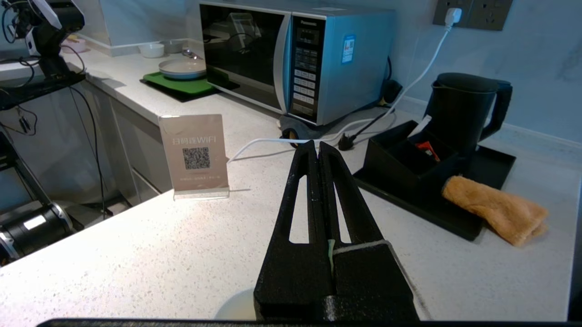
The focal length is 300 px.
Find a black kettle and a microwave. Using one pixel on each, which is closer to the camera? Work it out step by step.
Black kettle: at (465, 92), depth ≈ 56.8 cm
Microwave: at (296, 52), depth ≈ 69.6 cm
Comparison: 56.8 < 69.6
Closer: black kettle
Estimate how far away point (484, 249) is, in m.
0.470
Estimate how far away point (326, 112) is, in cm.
74.7
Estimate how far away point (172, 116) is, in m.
0.471
